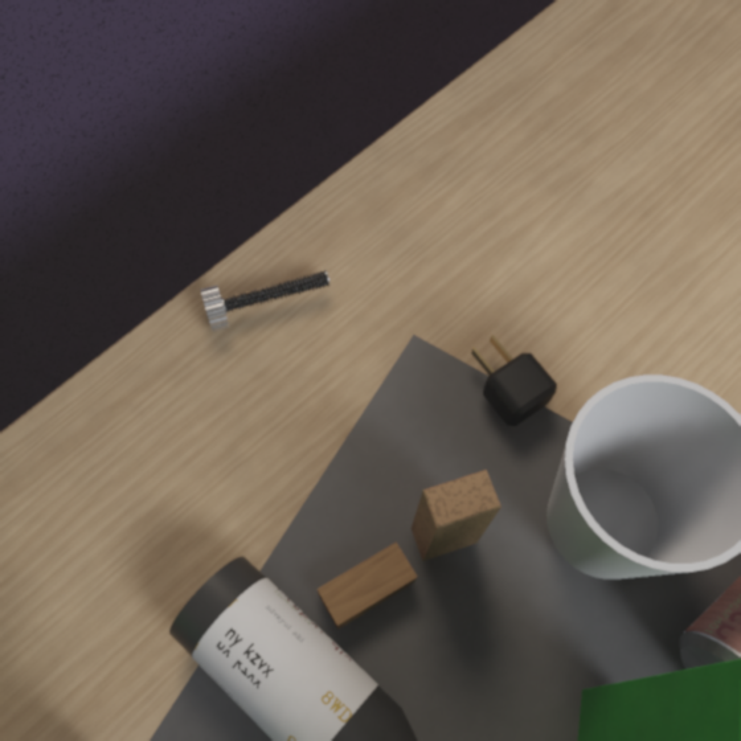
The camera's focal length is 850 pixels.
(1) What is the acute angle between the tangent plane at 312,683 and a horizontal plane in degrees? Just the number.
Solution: 11
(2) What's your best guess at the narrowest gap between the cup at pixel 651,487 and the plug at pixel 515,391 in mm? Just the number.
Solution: 32
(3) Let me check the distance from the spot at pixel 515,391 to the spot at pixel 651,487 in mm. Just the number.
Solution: 84
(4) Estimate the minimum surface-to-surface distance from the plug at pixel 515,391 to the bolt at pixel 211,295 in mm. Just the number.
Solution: 86
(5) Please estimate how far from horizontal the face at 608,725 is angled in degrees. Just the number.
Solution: 90
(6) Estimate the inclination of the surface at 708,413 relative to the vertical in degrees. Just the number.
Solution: 8
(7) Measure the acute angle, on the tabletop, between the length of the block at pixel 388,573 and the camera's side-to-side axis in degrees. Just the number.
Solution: 31
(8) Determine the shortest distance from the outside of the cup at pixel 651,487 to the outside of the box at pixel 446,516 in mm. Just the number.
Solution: 27
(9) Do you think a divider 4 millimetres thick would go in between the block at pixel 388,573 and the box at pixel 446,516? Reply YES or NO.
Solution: YES
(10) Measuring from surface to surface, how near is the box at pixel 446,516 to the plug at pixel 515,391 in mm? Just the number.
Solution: 51
